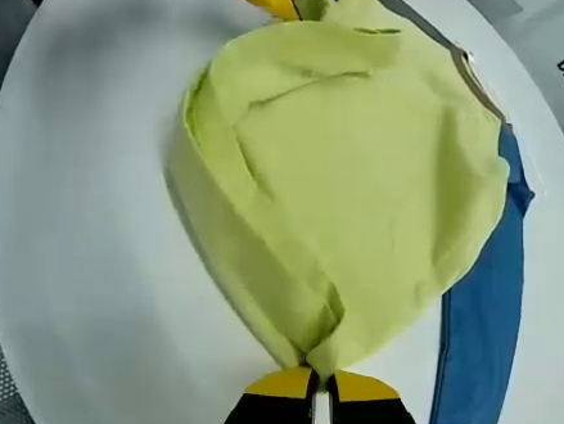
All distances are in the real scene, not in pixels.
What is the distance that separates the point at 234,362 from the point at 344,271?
0.231 feet

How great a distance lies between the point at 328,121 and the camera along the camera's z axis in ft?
0.52

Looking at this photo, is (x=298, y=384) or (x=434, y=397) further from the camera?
(x=434, y=397)

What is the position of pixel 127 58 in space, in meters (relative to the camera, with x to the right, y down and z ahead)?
(-0.105, -0.104, 0.138)

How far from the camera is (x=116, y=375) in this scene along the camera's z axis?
8.7 cm

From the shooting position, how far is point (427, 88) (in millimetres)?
206

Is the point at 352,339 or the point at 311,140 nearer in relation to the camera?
the point at 352,339

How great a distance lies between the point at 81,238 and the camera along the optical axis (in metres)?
0.10

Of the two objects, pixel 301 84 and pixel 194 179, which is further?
pixel 301 84

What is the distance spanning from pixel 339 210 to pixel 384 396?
9.6cm

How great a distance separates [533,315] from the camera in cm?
17.2

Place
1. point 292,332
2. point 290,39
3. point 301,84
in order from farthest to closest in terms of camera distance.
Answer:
point 301,84
point 290,39
point 292,332

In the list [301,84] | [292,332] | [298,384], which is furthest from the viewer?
[301,84]

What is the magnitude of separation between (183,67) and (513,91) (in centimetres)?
55.7

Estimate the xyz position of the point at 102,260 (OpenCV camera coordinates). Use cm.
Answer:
(-8.2, 1.8, 10.2)

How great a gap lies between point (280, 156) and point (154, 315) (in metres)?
0.10

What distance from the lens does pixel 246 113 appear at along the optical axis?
0.14 metres

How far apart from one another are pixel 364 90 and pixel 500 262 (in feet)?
0.59

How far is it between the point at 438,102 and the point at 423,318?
0.618 feet

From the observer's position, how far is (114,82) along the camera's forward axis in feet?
0.43

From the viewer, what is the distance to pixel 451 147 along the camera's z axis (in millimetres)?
174

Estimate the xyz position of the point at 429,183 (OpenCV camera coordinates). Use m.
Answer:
(0.100, -0.022, 0.166)

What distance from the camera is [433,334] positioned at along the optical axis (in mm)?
134
